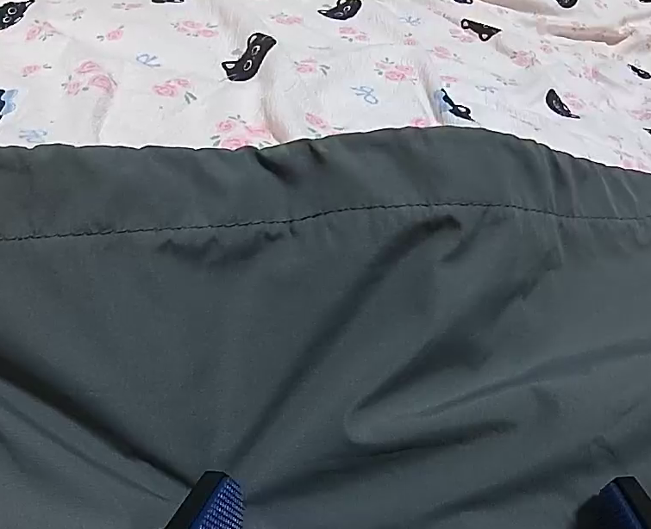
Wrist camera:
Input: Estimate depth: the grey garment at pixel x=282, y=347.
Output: I'd say 11.2 cm.
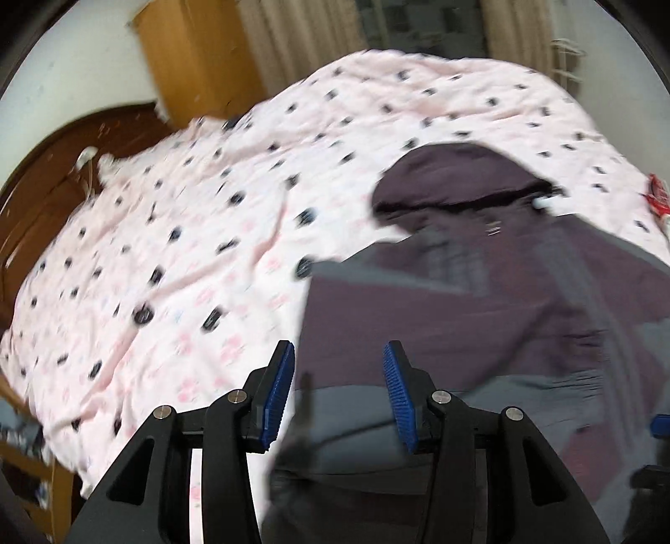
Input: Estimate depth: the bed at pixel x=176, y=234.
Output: I'd say 40.7 cm.
